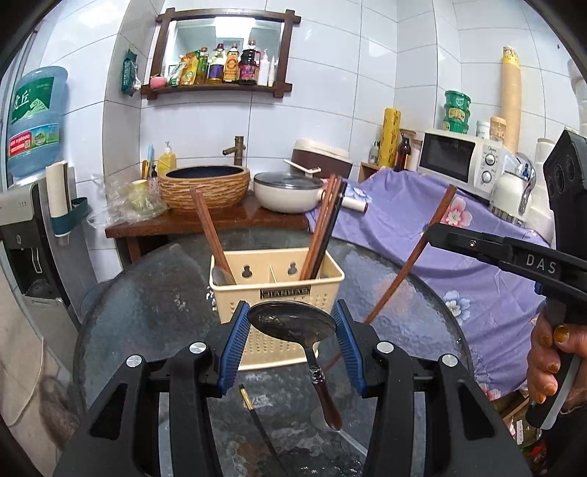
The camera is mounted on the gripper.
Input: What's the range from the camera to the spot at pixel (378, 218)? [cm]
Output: Roughly 83 centimetres.
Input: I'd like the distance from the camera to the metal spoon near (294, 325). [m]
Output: 0.11 metres.
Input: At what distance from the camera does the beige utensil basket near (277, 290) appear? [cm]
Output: Roughly 22 centimetres from the viewpoint.
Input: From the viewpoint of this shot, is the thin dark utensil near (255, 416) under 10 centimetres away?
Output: No
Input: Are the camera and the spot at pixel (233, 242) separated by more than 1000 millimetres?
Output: No
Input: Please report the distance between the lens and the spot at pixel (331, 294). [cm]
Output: I'd estimate 25 centimetres.
